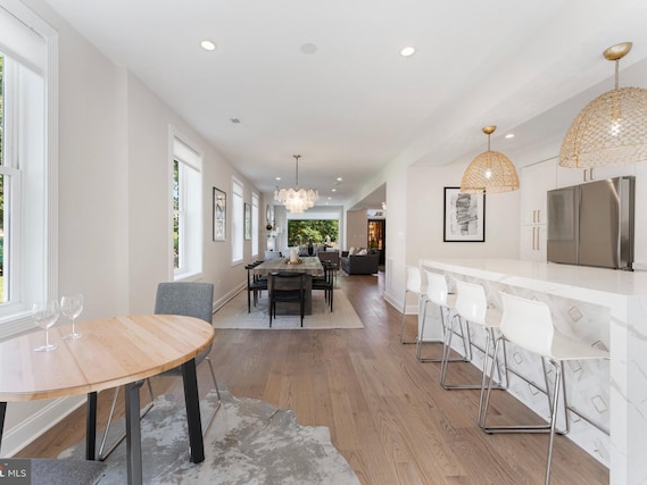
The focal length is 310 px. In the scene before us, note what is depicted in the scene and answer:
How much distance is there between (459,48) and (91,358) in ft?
9.55

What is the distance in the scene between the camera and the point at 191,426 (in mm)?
1589

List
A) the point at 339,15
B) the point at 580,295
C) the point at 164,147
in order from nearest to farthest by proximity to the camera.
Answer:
1. the point at 580,295
2. the point at 339,15
3. the point at 164,147

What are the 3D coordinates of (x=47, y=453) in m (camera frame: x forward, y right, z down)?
(1.69, -1.56, 1.20)

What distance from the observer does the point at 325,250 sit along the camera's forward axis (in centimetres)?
1079

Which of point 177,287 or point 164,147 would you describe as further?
point 164,147

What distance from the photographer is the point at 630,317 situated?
4.28 ft

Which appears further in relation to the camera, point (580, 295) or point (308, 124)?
point (308, 124)

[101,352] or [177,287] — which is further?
[177,287]

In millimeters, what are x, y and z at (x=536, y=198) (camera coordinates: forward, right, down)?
(4604, 3141, -658)

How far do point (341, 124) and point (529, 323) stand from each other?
10.0 ft

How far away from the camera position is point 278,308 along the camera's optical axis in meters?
5.18

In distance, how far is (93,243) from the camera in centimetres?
232

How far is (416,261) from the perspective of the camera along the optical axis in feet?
16.2

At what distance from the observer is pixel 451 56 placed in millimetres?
2402

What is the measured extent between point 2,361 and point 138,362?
49cm

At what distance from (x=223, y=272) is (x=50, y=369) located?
454cm

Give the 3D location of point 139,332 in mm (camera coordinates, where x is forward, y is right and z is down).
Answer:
(1445, -885, 430)

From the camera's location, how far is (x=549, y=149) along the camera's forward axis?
4.31m

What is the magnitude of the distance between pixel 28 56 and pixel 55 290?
1.45 metres

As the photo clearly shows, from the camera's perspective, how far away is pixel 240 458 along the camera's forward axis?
1.67 meters

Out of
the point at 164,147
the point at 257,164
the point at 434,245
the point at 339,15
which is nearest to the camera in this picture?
the point at 339,15

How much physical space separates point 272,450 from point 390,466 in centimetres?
66
